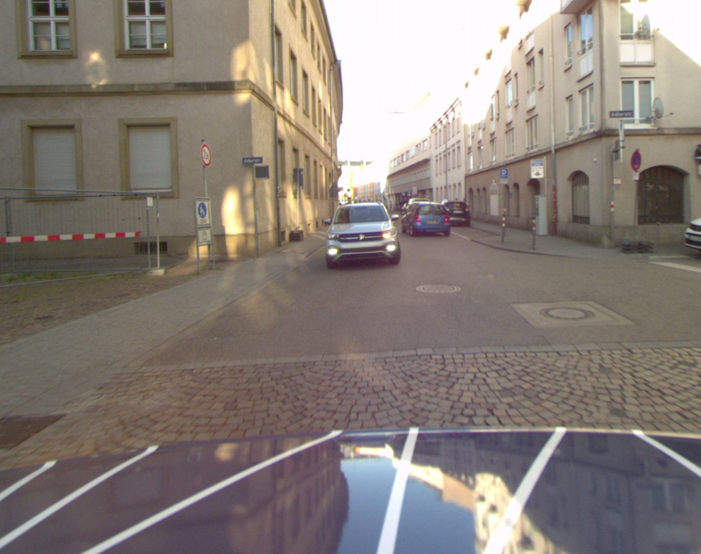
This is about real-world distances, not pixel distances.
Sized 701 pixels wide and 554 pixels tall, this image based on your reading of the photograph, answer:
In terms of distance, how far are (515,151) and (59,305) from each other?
62.8ft

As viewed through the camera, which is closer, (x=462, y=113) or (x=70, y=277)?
(x=70, y=277)

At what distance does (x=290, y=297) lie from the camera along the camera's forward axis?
849 cm

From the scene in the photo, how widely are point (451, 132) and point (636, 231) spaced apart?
29.8m

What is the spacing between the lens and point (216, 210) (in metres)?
13.6

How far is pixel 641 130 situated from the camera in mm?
11758

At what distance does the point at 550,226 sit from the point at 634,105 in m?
5.96

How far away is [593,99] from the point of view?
12652 millimetres

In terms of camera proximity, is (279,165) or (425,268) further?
(279,165)

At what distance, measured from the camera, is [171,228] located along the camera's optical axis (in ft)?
45.4

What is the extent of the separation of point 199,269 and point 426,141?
44751mm

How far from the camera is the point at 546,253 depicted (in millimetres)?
12581

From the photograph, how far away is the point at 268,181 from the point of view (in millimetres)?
13040

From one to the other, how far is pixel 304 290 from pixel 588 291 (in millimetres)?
5343

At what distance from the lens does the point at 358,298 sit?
782cm

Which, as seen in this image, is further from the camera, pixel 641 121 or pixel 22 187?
pixel 22 187

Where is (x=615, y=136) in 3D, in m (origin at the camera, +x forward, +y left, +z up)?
(11.70, -8.04, 4.16)

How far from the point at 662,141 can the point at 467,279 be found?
8.72m

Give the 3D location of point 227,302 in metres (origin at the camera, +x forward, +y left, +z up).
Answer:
(8.41, 2.13, -0.40)

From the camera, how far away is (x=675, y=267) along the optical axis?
390 inches

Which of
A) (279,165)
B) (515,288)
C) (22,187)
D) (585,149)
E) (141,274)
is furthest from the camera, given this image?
(279,165)

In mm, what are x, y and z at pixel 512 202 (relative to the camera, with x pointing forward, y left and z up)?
(21673, -8599, 3865)

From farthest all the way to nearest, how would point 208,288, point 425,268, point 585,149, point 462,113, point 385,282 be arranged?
1. point 462,113
2. point 585,149
3. point 425,268
4. point 208,288
5. point 385,282
